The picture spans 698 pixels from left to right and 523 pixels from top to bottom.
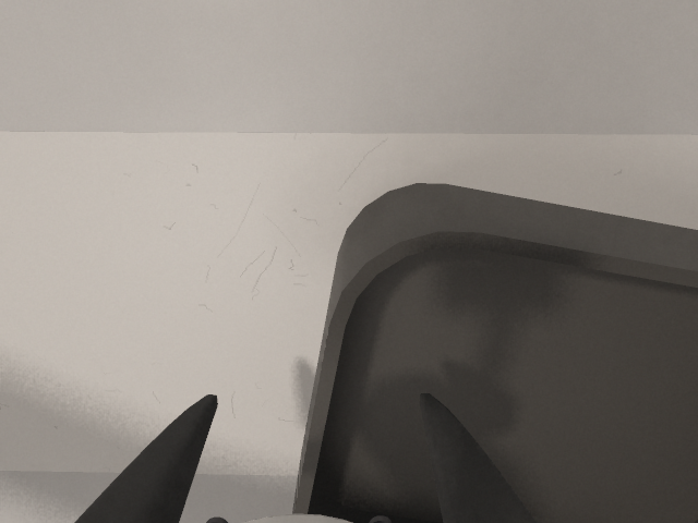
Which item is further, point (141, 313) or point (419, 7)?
point (141, 313)

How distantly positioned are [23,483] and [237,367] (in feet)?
0.565

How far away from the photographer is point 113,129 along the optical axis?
0.233m

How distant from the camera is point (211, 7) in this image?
21.3 centimetres

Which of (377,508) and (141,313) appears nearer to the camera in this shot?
(141,313)

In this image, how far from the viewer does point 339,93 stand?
22.5cm

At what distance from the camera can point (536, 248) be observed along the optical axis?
17.4cm

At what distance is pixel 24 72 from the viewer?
8.84 inches

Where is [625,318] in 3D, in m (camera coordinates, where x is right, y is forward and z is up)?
(0.146, 0.261, -0.030)

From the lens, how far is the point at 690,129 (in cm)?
22.8

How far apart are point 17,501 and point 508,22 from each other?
1.323 ft

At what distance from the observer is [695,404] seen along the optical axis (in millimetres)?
281

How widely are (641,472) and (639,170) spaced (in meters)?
0.188

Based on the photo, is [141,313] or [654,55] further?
[141,313]

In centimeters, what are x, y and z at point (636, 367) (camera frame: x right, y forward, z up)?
(15.8, 27.3, -5.8)

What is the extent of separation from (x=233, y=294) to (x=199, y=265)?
2.4 cm

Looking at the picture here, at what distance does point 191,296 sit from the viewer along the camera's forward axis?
10.44 inches
